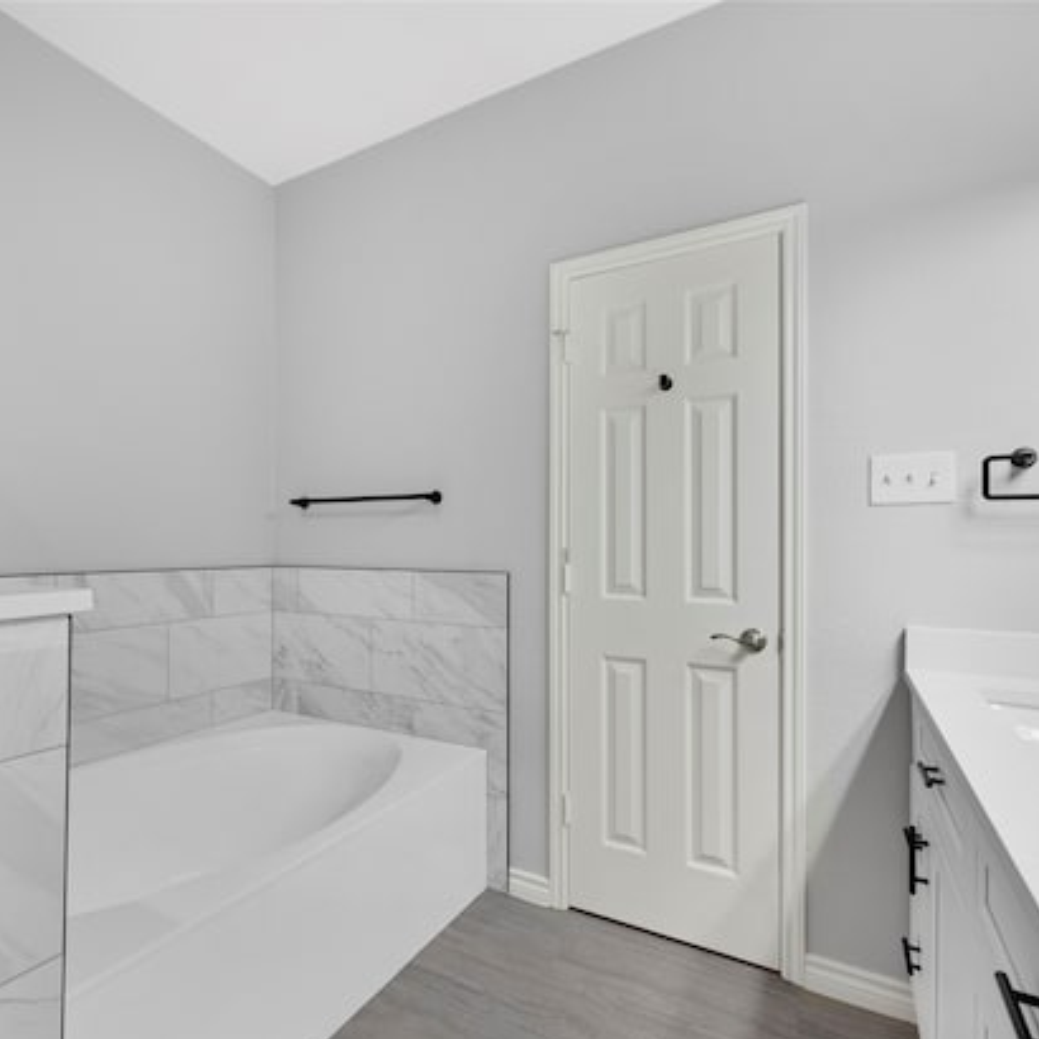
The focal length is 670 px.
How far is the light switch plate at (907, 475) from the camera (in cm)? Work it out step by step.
Endpoints: (868, 479), (957, 477)
Actual size ≈ 21.6 cm
Size in pixels = √((957 - 868)² + (479 - 477)²) = 89 px
Depth = focal length · actual size / size in pixels = 670 · 21.6 / 89 = 162.6 cm
